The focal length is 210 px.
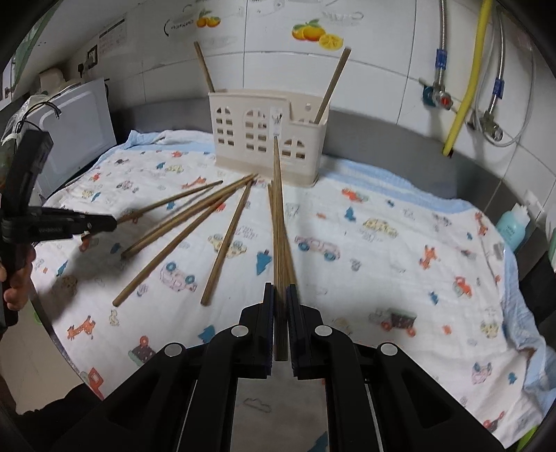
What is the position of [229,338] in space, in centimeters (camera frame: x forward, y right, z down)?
(7.3, -1.8, 3.8)

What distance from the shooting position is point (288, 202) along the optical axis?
31.1 cm

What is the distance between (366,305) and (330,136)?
0.331 metres

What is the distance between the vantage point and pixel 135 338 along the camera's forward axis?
0.158 m

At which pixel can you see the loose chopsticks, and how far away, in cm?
(210, 211), 28.7 cm

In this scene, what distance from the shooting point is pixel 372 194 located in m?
0.344

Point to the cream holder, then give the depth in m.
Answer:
(257, 139), 0.312 m

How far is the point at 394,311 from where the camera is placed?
19.5cm

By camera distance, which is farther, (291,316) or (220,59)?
(220,59)

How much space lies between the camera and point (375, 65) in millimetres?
275

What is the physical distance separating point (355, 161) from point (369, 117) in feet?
0.327

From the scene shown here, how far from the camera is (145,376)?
49 millimetres

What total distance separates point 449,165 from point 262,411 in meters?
0.518

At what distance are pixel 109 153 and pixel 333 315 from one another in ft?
2.263

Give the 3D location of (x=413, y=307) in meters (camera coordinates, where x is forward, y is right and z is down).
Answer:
(0.196, 0.153, 0.079)

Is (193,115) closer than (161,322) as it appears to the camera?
No

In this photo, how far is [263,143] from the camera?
0.313 meters

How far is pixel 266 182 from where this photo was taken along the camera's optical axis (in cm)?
34.6

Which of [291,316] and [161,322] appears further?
[161,322]
